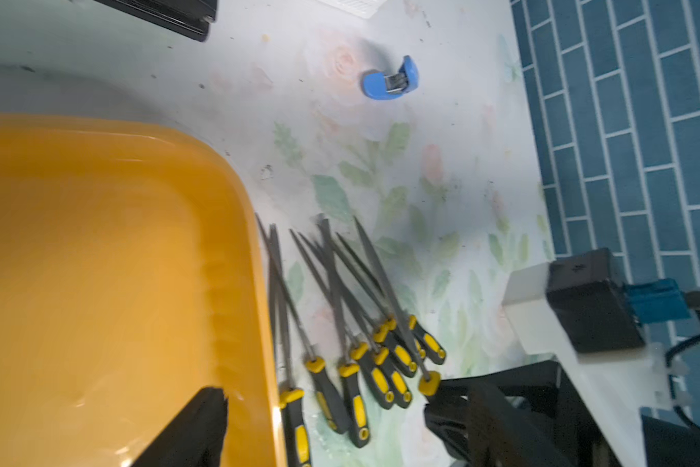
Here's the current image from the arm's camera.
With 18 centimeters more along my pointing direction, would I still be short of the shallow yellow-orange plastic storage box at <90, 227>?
No.
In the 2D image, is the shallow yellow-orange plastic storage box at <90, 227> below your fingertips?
No.
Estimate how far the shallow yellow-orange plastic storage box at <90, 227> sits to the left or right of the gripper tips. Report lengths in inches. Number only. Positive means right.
-5.7
